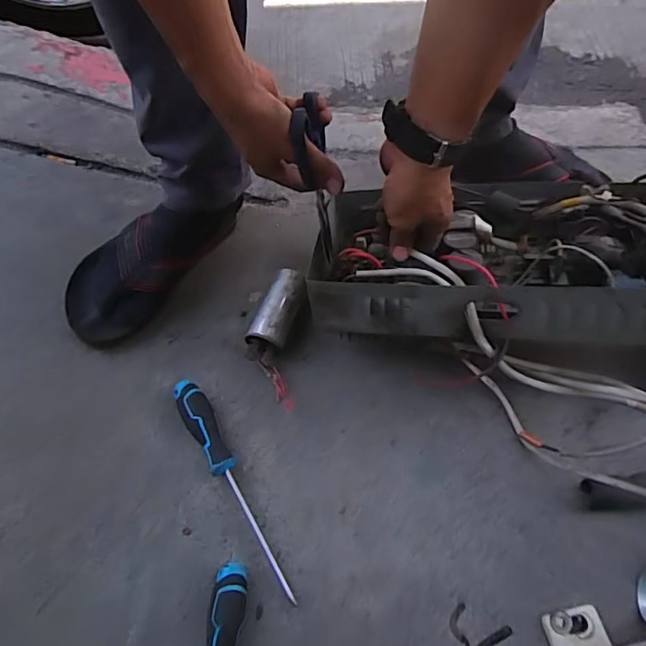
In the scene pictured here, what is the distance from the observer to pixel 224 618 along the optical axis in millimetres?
447

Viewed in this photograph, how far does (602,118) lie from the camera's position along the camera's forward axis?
0.826 metres

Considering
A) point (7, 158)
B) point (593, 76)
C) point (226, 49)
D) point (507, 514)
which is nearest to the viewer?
point (226, 49)

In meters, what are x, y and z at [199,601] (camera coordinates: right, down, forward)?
(-0.120, 0.271, 0.482)

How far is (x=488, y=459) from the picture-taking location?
53.5 cm

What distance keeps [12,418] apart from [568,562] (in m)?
0.591

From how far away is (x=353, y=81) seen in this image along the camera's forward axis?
1.003 metres

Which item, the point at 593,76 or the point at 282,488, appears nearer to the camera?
the point at 282,488

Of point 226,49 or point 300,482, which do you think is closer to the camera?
point 226,49

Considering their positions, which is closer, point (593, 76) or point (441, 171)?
point (441, 171)

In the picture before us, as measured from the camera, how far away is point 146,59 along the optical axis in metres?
0.465

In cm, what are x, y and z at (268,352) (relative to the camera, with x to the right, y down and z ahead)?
(-6.4, 3.4, 58.0)

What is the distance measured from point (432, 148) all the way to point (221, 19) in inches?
7.39

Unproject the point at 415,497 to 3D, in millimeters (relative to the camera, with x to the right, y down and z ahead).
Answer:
(97, 184, 522)

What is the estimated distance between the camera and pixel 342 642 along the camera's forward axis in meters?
0.466

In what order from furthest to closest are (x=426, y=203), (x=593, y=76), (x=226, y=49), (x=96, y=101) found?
1. (x=593, y=76)
2. (x=96, y=101)
3. (x=426, y=203)
4. (x=226, y=49)

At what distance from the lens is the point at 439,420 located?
559 millimetres

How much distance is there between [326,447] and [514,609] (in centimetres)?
23.4

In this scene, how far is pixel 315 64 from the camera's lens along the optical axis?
1031mm

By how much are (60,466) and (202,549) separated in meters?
0.175

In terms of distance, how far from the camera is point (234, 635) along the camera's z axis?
447 millimetres

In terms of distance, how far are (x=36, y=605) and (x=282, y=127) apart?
49.9 centimetres

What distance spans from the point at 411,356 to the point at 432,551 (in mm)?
213
